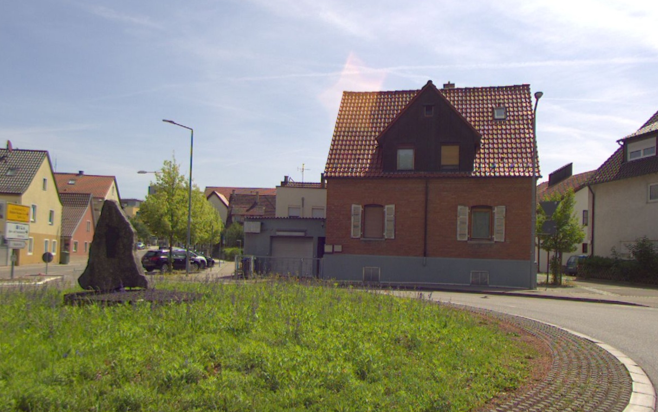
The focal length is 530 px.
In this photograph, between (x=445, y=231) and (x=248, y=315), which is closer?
(x=248, y=315)

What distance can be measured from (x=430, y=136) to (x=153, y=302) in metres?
19.6

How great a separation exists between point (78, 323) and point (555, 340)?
653cm

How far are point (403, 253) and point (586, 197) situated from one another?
18.8m

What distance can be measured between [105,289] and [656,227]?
103 ft

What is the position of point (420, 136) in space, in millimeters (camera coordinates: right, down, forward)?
(4185, -3036, 24920)

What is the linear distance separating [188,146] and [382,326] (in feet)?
82.1

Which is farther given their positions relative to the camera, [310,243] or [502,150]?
[310,243]

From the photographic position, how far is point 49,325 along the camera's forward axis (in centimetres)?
615

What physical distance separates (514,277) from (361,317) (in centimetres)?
1747

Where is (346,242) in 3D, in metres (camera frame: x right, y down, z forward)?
(0.81, 1.65, 25.10)

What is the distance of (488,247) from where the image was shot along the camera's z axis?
23717 mm

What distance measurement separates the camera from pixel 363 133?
1066 inches

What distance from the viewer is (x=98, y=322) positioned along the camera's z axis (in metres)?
6.61

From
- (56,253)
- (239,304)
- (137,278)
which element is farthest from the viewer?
(56,253)

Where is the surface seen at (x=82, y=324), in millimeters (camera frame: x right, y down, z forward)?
(-2991, 1374, 6302)

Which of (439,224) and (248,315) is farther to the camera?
(439,224)

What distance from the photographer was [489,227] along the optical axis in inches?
937

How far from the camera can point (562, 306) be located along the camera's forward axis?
1332 centimetres

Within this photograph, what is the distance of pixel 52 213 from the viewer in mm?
47464

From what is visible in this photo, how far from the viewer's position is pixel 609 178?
114ft

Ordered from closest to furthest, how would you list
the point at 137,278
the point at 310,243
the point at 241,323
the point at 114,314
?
1. the point at 241,323
2. the point at 114,314
3. the point at 137,278
4. the point at 310,243

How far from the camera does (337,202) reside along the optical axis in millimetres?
25370
